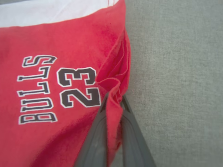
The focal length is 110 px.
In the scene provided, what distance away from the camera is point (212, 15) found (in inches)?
4.72

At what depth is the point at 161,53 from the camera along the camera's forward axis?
109mm

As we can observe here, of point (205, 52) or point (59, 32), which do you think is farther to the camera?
point (59, 32)

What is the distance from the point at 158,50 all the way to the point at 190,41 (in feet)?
0.116

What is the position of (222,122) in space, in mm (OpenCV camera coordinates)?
(98, 34, 88)

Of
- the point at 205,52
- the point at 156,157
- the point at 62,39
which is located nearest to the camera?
the point at 156,157

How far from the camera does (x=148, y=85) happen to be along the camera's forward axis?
101mm

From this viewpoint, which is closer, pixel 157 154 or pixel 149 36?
pixel 157 154

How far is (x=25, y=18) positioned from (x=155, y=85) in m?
0.166

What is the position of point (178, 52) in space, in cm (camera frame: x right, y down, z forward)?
(6.5, -3.1, 10.8)

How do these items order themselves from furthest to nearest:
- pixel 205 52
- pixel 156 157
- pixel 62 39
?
pixel 62 39 > pixel 205 52 > pixel 156 157

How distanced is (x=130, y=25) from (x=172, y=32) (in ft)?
0.142

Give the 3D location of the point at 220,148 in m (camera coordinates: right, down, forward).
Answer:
(0.092, 0.055, 0.083)

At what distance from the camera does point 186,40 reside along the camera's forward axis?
111 millimetres

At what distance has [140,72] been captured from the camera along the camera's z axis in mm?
104

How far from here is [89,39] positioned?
0.123 meters

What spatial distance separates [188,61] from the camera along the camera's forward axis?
0.105m

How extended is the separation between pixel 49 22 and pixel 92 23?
5.1 cm

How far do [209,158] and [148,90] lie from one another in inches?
3.02

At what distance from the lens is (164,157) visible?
8.5 centimetres

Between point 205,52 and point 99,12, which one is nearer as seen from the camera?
point 205,52

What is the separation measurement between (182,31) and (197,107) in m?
0.078

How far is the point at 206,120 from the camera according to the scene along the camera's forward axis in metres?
0.089
